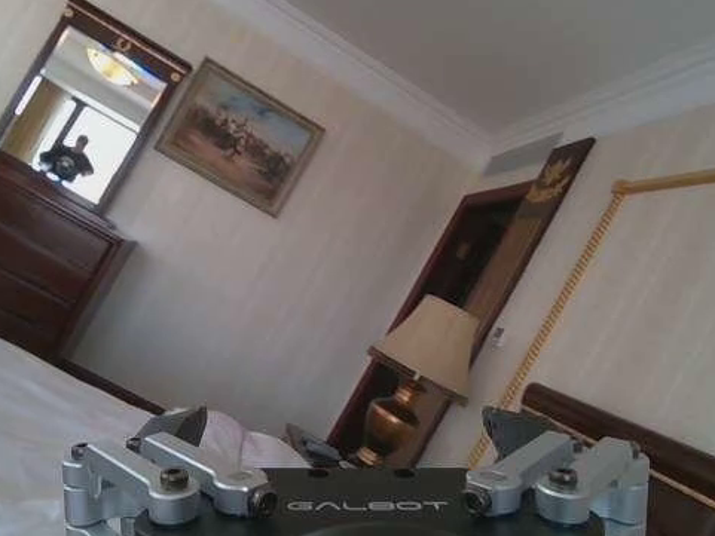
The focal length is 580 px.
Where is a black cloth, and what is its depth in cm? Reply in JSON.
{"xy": [66, 162], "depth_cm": 317.9}
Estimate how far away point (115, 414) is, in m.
1.359
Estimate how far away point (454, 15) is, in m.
2.570
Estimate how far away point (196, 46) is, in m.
3.291
